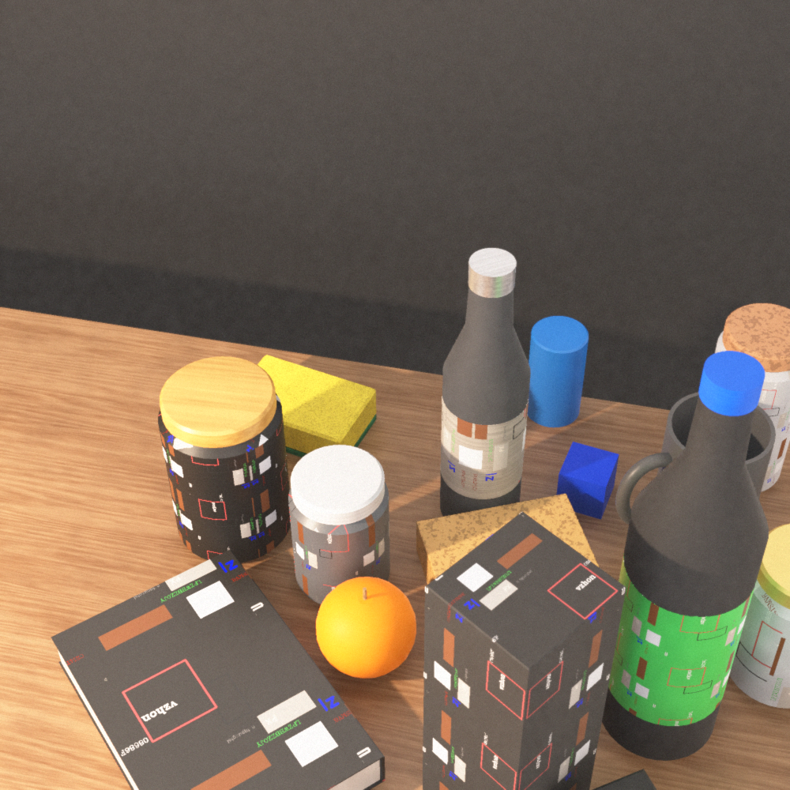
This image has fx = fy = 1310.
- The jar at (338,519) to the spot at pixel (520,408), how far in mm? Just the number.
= 147
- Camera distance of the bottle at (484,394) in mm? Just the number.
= 872
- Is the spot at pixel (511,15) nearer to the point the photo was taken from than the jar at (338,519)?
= no
